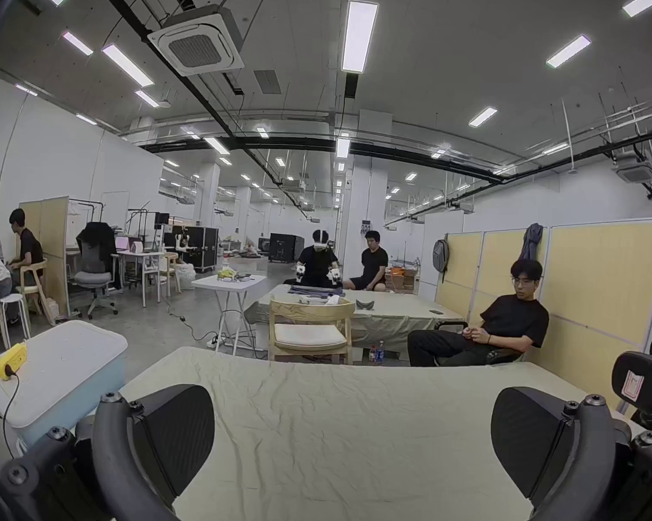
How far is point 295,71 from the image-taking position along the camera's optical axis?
191.44 inches

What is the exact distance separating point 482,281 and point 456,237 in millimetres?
920

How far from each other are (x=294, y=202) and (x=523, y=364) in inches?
298.47

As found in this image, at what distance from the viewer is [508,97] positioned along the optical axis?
3923mm

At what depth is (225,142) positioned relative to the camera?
5.843 meters

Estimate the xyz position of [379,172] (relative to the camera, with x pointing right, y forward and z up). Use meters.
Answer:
(1.487, 6.651, 2.530)

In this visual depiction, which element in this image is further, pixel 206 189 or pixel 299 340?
pixel 206 189

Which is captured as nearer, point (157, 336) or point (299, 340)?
point (299, 340)

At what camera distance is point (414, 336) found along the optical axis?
157.0 centimetres

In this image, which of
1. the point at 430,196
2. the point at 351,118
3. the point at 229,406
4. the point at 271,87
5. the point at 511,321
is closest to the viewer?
the point at 229,406

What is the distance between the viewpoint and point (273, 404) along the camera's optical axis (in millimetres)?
772

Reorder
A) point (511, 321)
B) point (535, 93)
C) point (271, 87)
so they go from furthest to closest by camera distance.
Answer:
point (271, 87) > point (535, 93) > point (511, 321)

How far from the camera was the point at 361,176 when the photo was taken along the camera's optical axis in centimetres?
667.8

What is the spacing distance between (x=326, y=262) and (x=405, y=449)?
9.487 feet

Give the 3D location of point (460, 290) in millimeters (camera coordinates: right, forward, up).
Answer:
(1620, 2702, -360)

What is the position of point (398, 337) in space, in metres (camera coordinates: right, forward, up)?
(0.632, 2.070, -0.690)

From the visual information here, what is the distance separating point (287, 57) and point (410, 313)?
575.9 cm

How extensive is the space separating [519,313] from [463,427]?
3.375 feet

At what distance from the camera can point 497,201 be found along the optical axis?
7.240 m

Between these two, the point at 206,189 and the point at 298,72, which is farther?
the point at 206,189

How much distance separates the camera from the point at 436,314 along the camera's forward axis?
2212 millimetres

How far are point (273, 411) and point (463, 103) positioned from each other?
721.4 centimetres

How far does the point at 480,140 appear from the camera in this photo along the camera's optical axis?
640.8 cm
